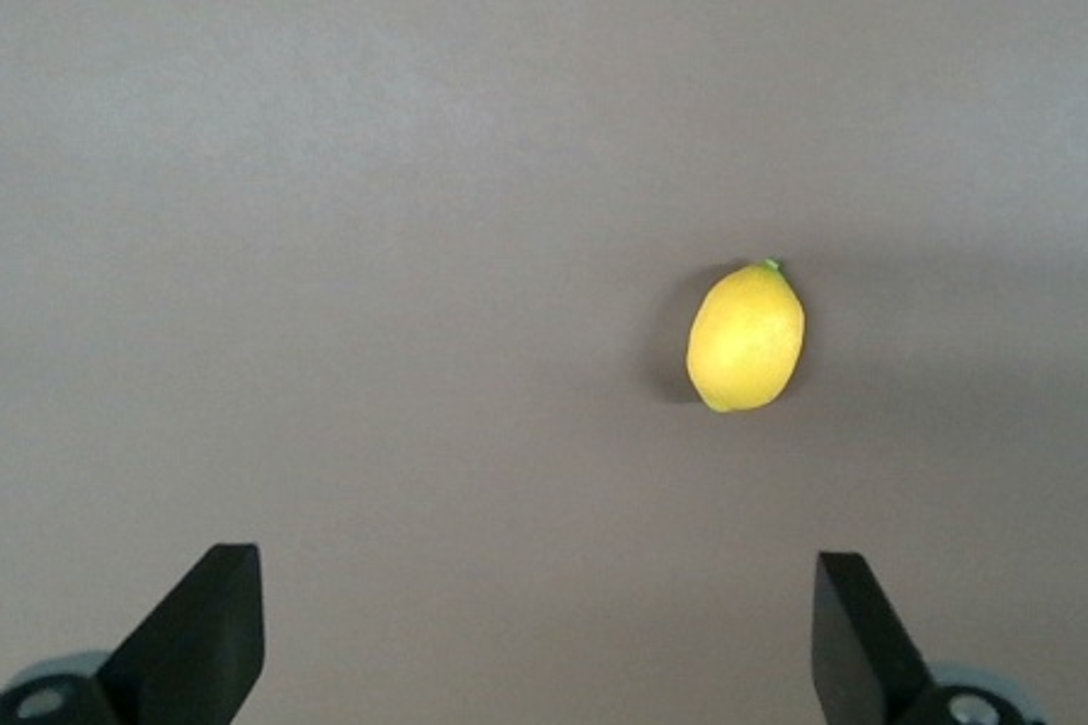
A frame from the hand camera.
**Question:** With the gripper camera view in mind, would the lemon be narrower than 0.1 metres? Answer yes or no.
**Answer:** Yes

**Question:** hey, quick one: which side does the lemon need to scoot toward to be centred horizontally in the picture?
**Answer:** left

